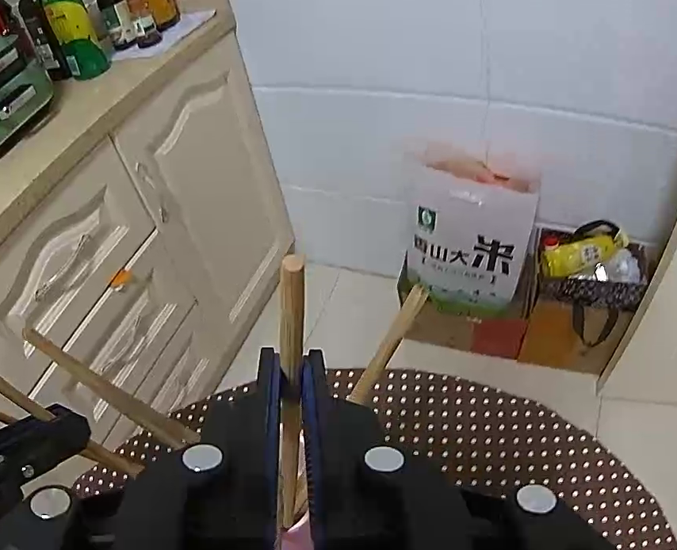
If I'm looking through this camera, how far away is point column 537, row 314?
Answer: 37.6 inches
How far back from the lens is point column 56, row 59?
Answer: 29.9 inches
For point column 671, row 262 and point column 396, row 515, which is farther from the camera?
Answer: Point column 671, row 262
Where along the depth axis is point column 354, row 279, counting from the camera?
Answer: 54.8 inches
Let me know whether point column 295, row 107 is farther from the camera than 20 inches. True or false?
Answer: True
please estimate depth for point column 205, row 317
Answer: 41.9 inches
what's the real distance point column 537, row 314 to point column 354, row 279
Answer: 22.6 inches
